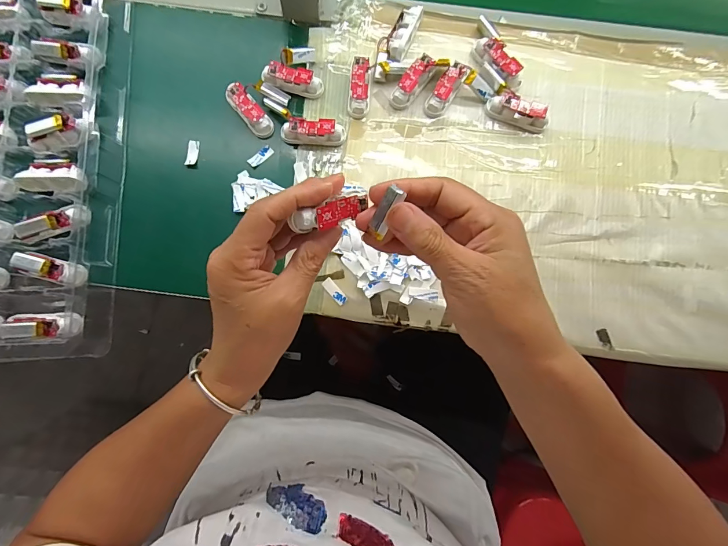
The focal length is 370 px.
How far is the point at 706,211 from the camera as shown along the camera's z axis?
381mm

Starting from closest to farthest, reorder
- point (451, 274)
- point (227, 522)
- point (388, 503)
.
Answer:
point (451, 274) < point (227, 522) < point (388, 503)

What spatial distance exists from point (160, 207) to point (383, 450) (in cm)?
32.6

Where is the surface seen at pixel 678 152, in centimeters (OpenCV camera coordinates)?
(31.4, -12.2, 38.6)

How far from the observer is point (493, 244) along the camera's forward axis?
0.714 ft

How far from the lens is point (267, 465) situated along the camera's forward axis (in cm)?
36.7

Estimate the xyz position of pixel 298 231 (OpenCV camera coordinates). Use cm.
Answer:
(-4.3, -2.7, 23.4)

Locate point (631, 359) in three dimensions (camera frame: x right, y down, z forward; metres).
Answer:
(0.241, 0.077, 0.357)

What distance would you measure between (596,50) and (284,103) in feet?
1.084

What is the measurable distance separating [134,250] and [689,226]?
535 millimetres

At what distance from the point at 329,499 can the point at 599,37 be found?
0.514 m

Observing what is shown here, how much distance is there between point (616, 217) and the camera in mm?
374

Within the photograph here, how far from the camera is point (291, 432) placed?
393mm

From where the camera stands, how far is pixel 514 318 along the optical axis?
21.0 cm

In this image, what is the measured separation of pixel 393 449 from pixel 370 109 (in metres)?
0.346

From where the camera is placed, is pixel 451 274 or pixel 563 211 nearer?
pixel 451 274

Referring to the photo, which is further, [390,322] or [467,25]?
[467,25]

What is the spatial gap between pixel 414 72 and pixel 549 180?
170 mm

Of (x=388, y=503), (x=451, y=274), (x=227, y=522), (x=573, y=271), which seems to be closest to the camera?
(x=451, y=274)

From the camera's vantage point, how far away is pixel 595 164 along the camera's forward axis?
377 millimetres

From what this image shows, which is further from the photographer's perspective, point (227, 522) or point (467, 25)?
point (467, 25)

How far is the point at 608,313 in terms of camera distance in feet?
1.188

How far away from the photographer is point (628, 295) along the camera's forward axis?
0.366 m
